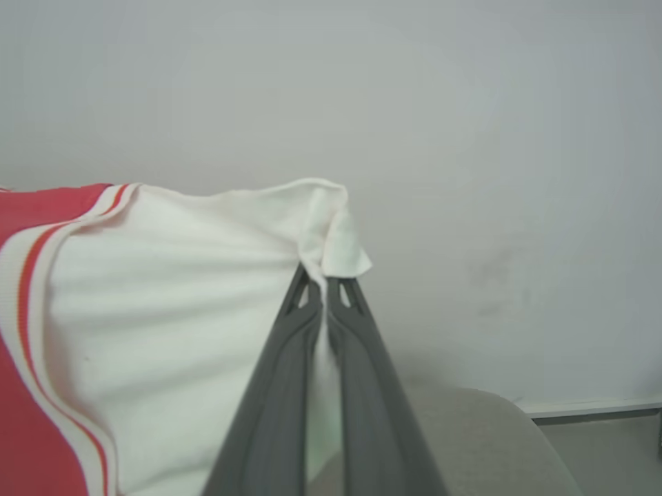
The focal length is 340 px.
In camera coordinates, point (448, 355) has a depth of 23.1 inches.
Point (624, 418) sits 28.8 inches from the camera.
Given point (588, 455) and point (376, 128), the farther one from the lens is point (588, 455).
